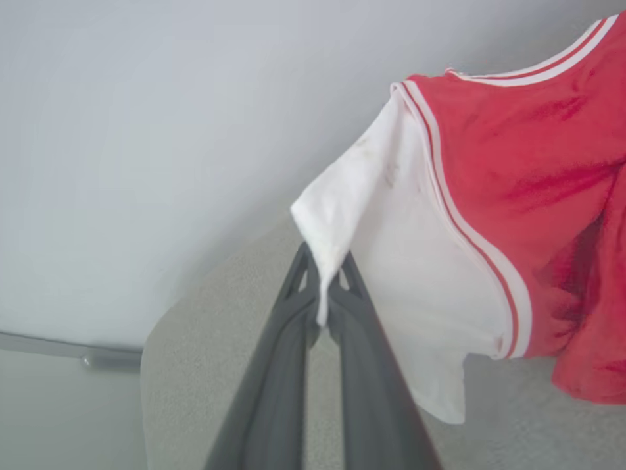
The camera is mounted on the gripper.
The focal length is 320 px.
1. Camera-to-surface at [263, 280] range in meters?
about 0.420 m
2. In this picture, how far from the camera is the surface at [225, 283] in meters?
about 0.450 m
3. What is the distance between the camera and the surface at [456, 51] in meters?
about 0.495 m
